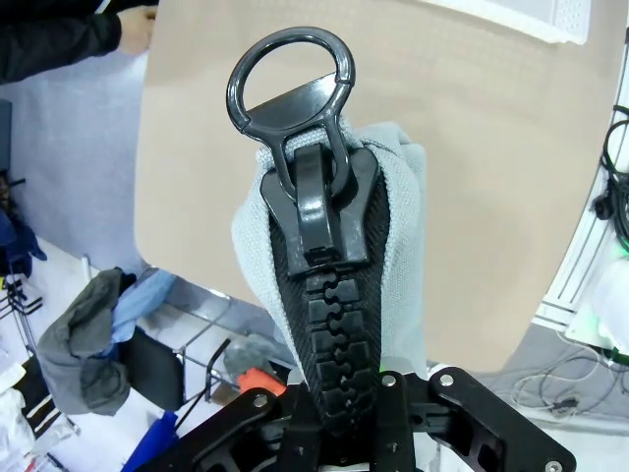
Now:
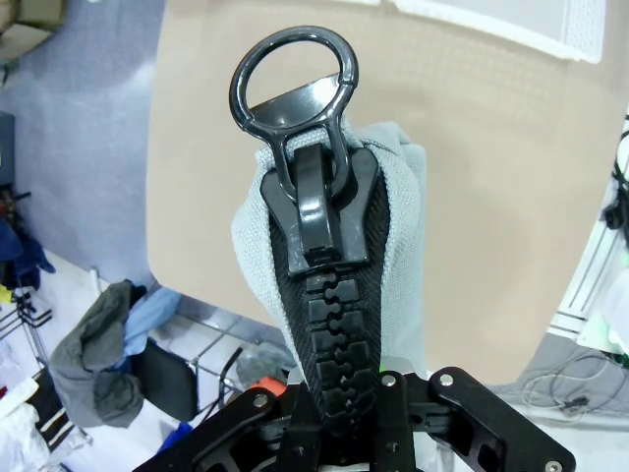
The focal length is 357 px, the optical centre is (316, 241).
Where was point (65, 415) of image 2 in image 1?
[51, 402]
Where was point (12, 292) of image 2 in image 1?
[3, 279]
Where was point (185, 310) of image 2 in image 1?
[174, 299]
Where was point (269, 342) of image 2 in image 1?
[258, 334]
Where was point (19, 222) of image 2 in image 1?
[13, 209]
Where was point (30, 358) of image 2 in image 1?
[20, 346]
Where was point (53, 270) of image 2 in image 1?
[45, 258]
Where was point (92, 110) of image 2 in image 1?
[90, 97]
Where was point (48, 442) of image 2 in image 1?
[34, 429]
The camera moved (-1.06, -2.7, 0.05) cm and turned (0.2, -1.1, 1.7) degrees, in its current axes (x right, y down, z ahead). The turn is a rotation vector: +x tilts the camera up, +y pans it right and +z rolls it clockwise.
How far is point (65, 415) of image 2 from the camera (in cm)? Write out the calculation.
In image 1: (51, 402)
Lens distortion: too large to triangulate
Depth by eye: about 141.4 cm
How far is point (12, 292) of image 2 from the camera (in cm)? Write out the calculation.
In image 1: (3, 279)
Lens distortion: too large to triangulate
Depth by eye: about 220.8 cm
